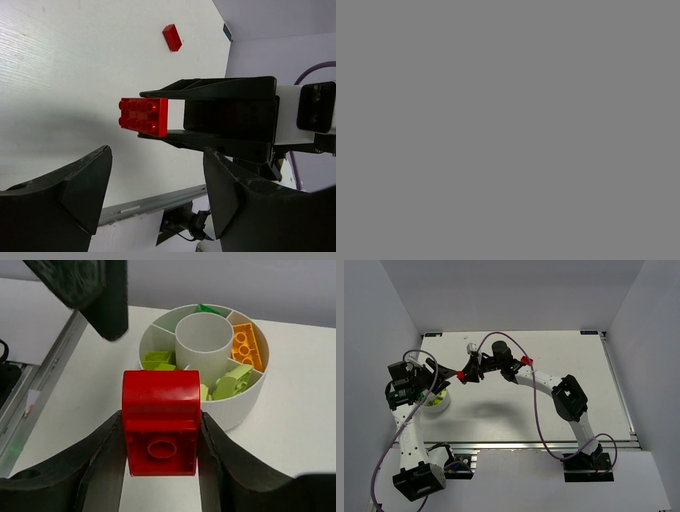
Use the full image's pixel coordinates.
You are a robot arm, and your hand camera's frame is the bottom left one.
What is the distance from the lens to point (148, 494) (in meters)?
0.350

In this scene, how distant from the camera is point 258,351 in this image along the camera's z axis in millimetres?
366

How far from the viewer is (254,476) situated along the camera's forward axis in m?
0.074

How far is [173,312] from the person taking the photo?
394mm

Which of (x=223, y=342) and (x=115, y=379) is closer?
(x=223, y=342)

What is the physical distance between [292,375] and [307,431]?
0.298 feet

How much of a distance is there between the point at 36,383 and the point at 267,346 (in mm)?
332

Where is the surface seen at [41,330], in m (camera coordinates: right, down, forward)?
(-0.207, -0.091, 0.514)

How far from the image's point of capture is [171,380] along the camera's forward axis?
12.7 centimetres

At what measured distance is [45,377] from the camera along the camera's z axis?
47.6 cm

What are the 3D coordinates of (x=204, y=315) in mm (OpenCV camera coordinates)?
(41, -79, 347)

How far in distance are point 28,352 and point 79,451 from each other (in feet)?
1.442

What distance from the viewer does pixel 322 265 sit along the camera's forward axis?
0.455m

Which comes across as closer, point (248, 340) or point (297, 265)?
point (248, 340)

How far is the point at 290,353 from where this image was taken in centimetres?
46.1

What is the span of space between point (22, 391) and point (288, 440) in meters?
0.370

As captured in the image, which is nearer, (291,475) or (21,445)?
(291,475)

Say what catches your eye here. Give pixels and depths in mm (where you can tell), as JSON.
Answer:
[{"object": "orange brick", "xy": [246, 344], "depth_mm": 374}, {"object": "white dish", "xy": [243, 402], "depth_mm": 328}, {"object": "red brick", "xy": [160, 398], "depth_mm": 124}, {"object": "dark green brick", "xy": [208, 310]}]
